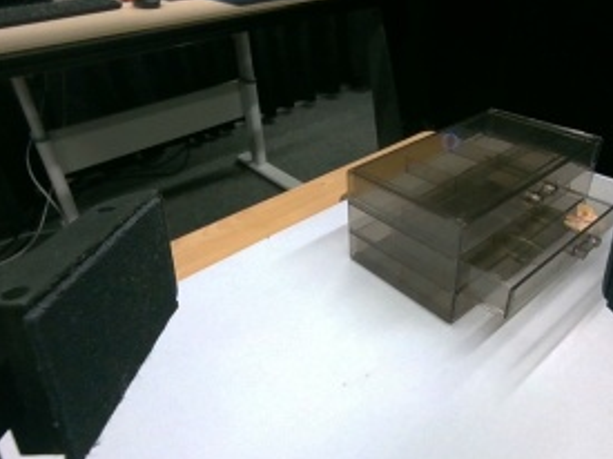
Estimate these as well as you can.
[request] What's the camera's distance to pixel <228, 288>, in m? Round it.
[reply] 0.49 m
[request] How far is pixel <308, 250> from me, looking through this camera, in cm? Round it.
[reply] 53 cm
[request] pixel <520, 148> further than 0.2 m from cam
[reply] yes
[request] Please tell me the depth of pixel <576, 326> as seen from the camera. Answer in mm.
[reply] 398 mm
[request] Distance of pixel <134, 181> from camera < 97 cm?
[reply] no
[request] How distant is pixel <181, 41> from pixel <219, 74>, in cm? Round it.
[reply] 123 cm
